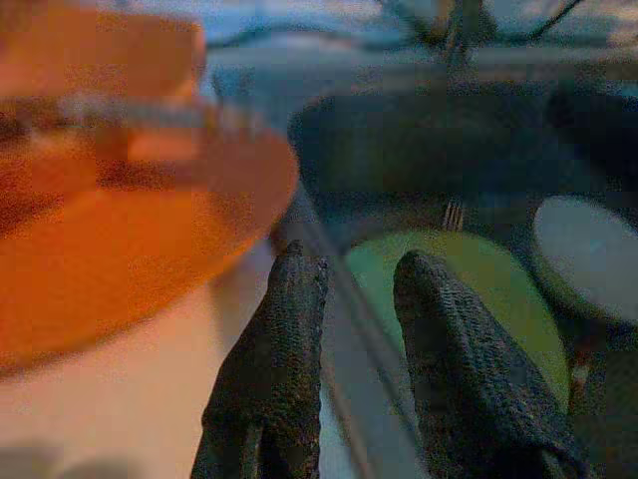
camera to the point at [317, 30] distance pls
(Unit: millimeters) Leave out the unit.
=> 409
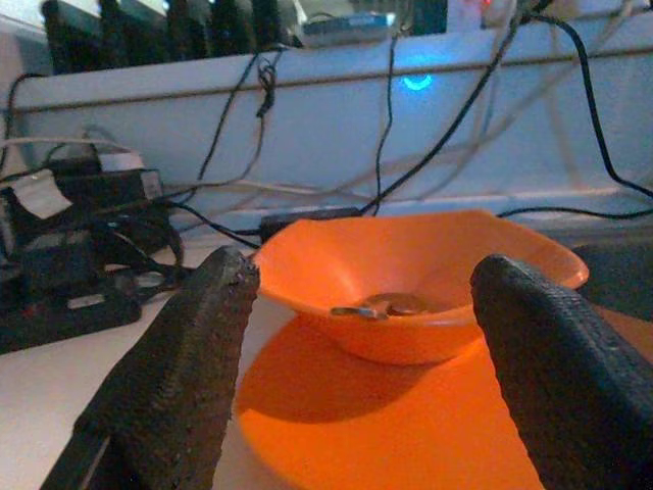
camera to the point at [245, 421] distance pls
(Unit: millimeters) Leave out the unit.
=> 194
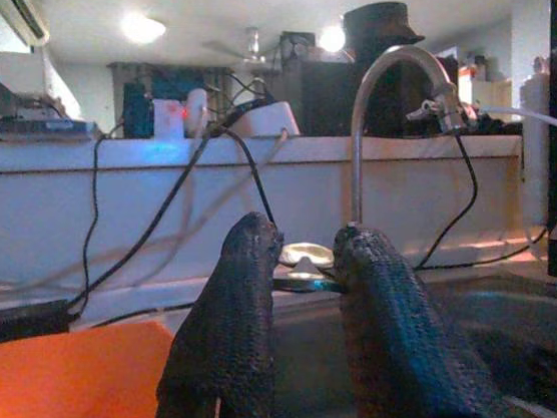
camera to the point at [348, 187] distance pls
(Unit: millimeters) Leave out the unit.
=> 650
